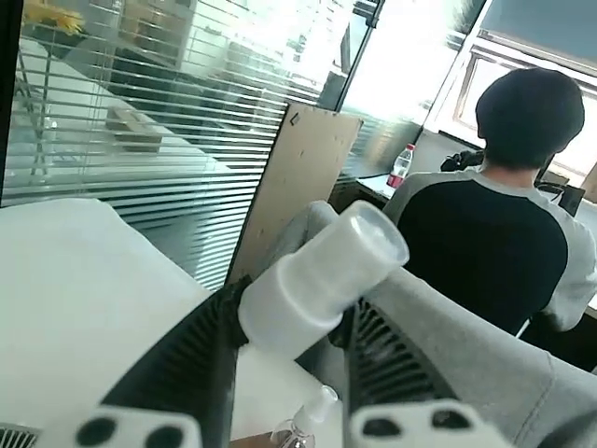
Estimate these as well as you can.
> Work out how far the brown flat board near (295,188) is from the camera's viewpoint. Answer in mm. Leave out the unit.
1110
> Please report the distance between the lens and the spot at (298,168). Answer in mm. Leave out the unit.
1076
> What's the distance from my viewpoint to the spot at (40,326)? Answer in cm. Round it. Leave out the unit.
50
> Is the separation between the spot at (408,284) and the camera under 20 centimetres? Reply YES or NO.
NO.
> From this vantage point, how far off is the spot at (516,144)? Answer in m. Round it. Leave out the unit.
0.74
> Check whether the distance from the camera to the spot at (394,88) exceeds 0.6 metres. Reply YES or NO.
YES.
